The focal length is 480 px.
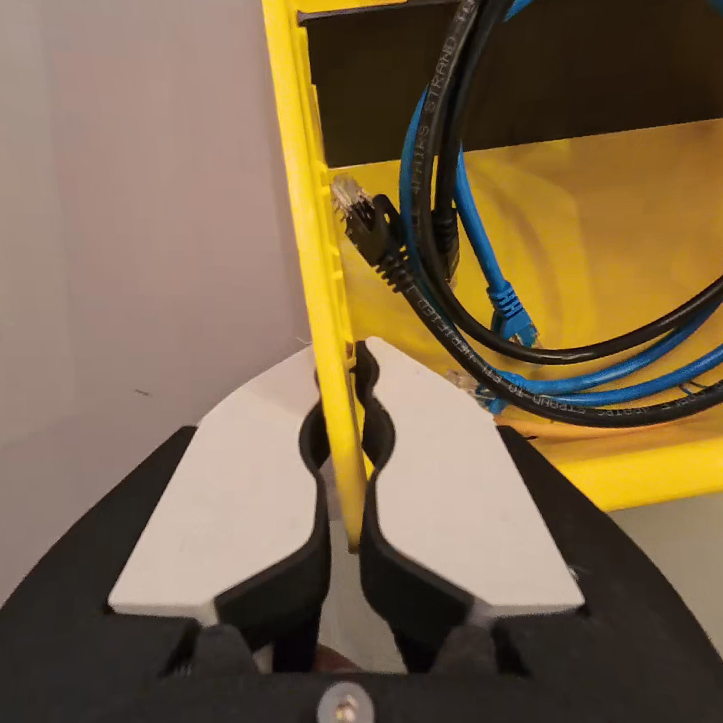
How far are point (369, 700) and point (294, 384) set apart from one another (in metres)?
0.067

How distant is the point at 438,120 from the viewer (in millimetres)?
133

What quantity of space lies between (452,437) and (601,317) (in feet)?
0.471

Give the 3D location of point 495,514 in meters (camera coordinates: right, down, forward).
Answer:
(0.021, 0.025, 0.075)

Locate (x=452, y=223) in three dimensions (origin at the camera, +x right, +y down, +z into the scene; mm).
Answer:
(27, -41, 147)

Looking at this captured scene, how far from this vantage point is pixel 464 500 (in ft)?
0.254

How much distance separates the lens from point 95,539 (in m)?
0.069

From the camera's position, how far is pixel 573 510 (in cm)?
7.6

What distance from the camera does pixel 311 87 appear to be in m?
0.146

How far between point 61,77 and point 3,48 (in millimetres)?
30

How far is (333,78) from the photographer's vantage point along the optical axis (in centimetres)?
15.7

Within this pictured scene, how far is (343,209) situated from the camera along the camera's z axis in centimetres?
15.0

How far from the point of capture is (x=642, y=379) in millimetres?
198

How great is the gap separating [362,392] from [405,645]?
0.376 feet

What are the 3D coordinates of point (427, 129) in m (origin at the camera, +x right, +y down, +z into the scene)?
(0.018, -0.062, 0.133)

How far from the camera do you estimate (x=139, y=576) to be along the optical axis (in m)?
0.064
